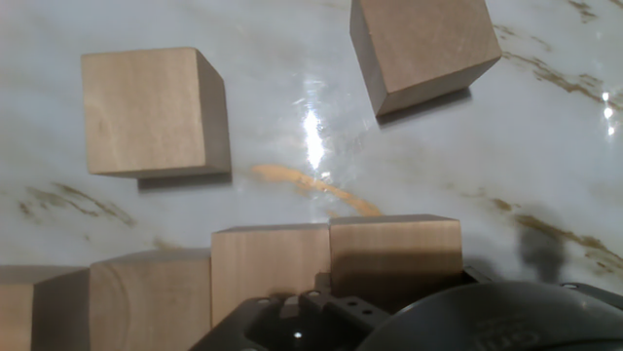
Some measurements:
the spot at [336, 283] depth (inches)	8.3
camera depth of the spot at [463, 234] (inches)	10.7
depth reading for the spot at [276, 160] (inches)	10.9
